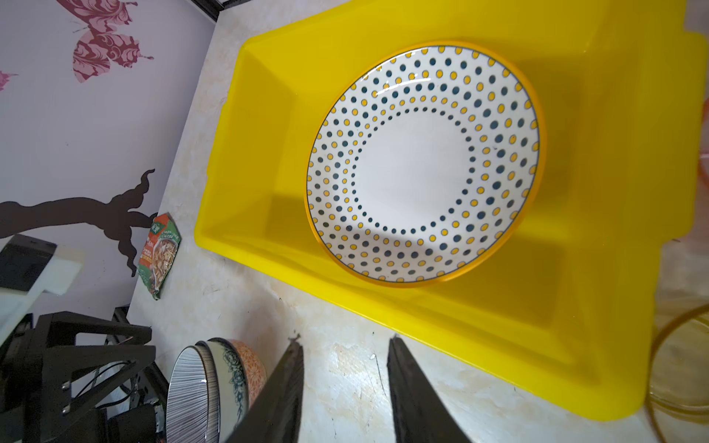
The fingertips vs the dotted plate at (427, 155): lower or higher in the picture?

In the picture, the fingertips appear lower than the dotted plate at (427, 155).

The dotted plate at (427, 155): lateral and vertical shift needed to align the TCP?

Aligning the claw with the dotted plate at (427, 155) in the tool frame takes 80 mm to the right and 26 mm up.

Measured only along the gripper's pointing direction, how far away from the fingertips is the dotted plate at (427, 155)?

The gripper's remaining advance to be level with the dotted plate at (427, 155) is 167 mm.

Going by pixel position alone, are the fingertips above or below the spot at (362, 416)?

In the picture, the fingertips are above the spot at (362, 416).

